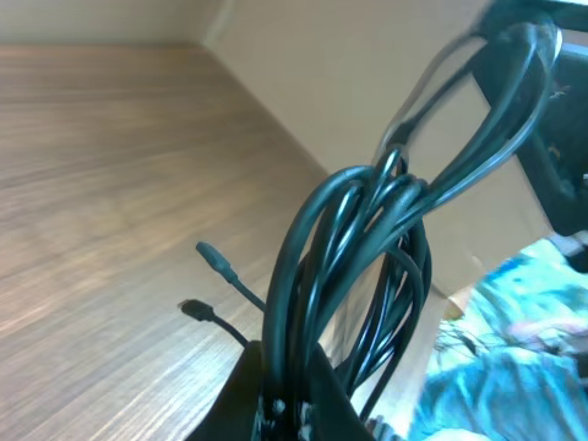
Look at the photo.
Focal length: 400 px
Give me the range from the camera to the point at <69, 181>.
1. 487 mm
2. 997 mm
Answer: 1
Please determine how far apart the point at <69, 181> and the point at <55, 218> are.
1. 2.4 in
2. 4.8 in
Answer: 1
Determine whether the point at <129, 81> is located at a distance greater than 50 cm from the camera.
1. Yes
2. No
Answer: 1
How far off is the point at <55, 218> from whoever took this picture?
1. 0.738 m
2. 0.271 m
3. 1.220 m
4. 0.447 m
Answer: 4
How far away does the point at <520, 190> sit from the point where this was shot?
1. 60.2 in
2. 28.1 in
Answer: 2
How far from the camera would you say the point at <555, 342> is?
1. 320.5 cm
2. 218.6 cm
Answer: 2
